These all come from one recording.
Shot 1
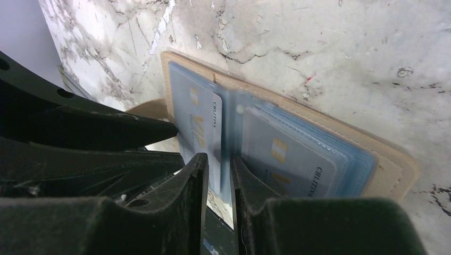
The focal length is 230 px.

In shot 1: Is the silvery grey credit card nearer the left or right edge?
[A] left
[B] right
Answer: [B] right
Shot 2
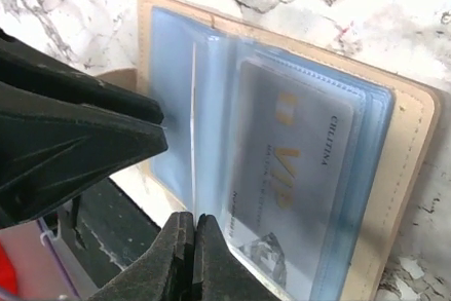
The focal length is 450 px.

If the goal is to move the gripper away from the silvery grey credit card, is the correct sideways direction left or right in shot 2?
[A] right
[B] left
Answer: [B] left
